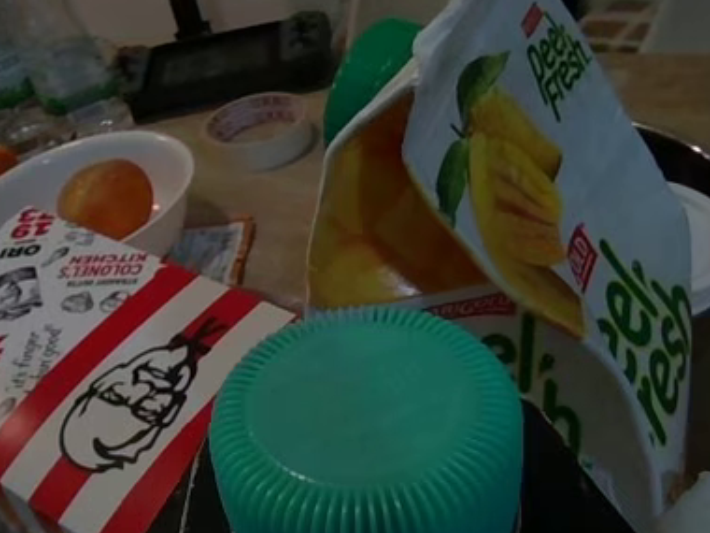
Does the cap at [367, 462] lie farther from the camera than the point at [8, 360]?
No
